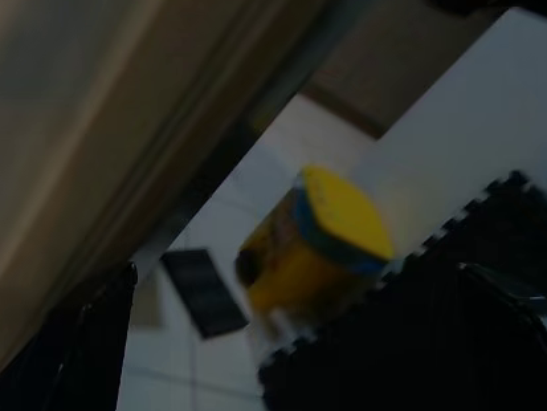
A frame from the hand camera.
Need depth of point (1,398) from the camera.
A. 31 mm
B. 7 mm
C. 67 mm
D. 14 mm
C

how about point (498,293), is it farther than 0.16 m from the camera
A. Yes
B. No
B

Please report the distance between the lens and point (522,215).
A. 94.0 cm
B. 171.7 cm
A

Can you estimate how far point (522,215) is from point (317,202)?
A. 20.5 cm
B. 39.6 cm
B

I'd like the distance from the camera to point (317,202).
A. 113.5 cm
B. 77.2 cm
A

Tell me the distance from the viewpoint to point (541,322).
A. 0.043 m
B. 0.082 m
B

